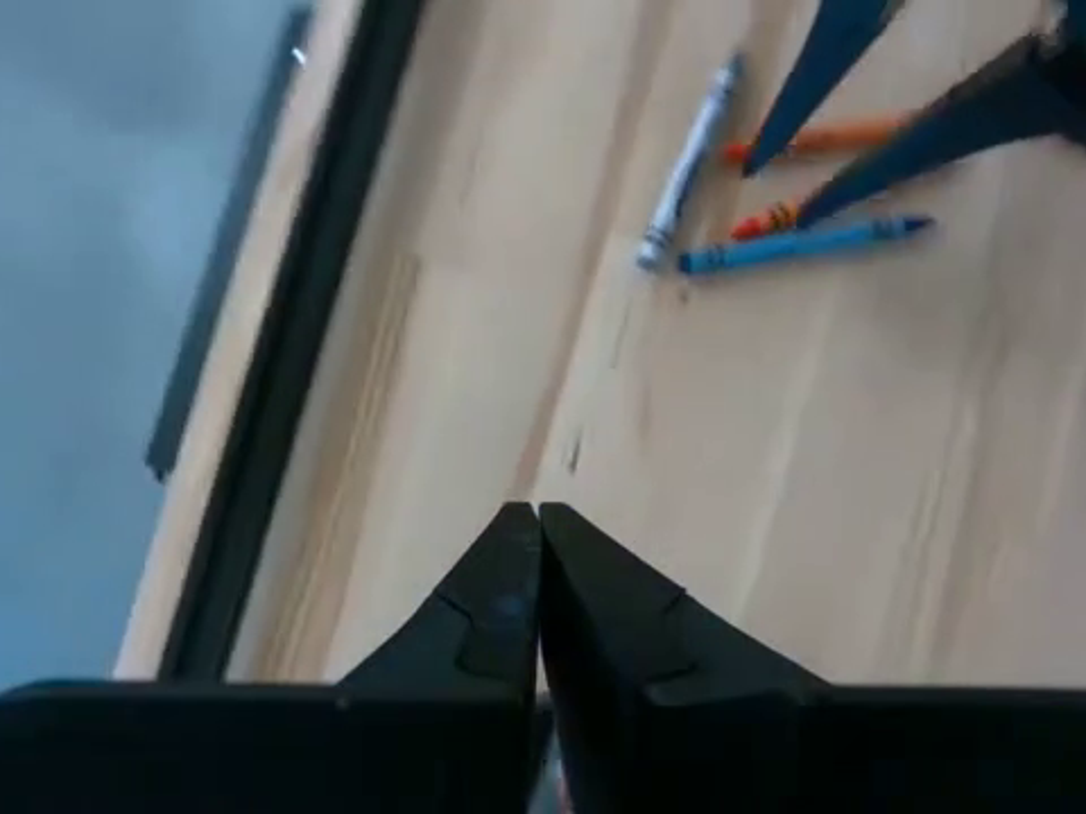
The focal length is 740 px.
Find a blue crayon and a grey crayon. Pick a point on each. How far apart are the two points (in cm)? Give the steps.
Blue crayon: at (725, 258), depth ≈ 27.2 cm
Grey crayon: at (700, 145), depth ≈ 27.4 cm
Difference across the image ≈ 4.4 cm
Depth difference = 27.4 − 27.2 = 0.2 cm
Distance = √(difference across the image² + depth difference²) = √(4.4² + 0.2²) = 4.4 cm
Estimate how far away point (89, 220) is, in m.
1.233
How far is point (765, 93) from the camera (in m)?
0.279
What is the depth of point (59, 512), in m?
1.219
